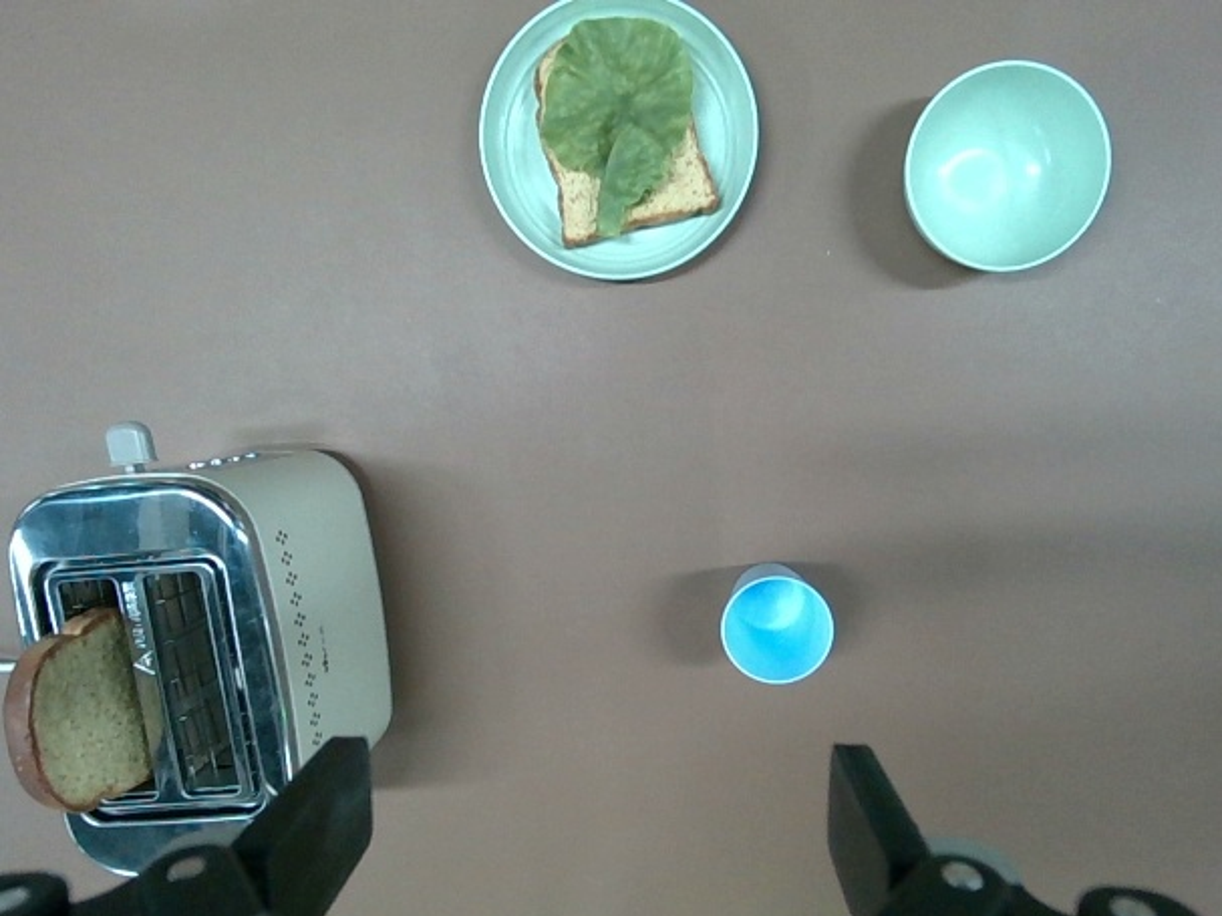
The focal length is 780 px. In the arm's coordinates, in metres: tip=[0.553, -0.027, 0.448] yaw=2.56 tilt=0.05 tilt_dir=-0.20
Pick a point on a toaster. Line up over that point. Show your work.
Toaster: at (234, 562)
Going straight down, the gripper lands at: (662, 510)
Error right in the image ≈ -0.241 m
Error up in the image ≈ -0.004 m
Image right, in the arm's axes = (cos(yaw), sin(yaw)) = (cos(2.56), sin(2.56)) = (-0.836, 0.549)
Image up, in the arm's axes = (-sin(yaw), cos(yaw)) = (-0.549, -0.836)
Move = error right * image right + error up * image up = -0.241 * (-0.836, 0.549) + (-0.004) * (-0.549, -0.836) = (0.204, -0.129) m
New position = tip + move = (0.553, -0.027) + (0.204, -0.129) = (0.757, -0.156) m
Length of the move = sqrt(0.204^2 + (-0.129)^2) = 0.241 m
Lined up already (within 0.02 m)? 0.241 >= 0.02, so no
